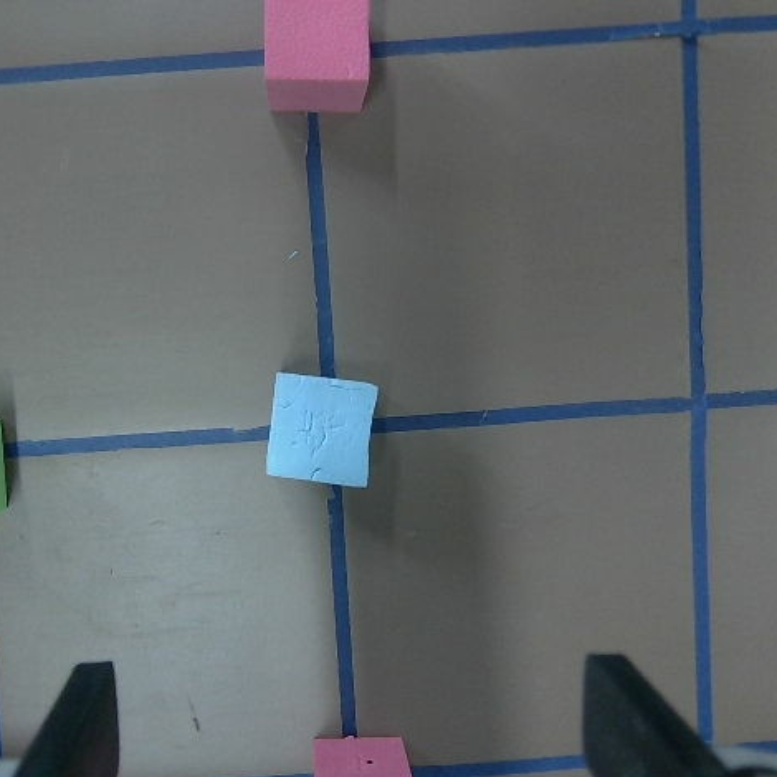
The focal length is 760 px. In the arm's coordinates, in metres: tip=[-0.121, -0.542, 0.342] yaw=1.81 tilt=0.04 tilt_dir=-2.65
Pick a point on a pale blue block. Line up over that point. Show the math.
Pale blue block: at (323, 414)
Going straight down, the gripper lands at: (312, 463)
Error right in the image ~ 0.007 m
Error up in the image ~ 0.029 m
Image right, in the arm's axes = (cos(yaw), sin(yaw)) = (cos(1.81), sin(1.81)) = (-0.237, 0.972)
Image up, in the arm's axes = (-sin(yaw), cos(yaw)) = (-0.972, -0.237)
Move = error right * image right + error up * image up = 0.007 * (-0.237, 0.972) + 0.029 * (-0.972, -0.237) = (-0.030, 0.000) m
New position = tip + move = (-0.121, -0.542) + (-0.030, 0.000) = (-0.151, -0.542) m
Distance to move = sqrt((-0.030)**2 + 0.000**2) = 0.030 m
Lined up before the move (within 0.02 m)? 0.030 >= 0.02, so no
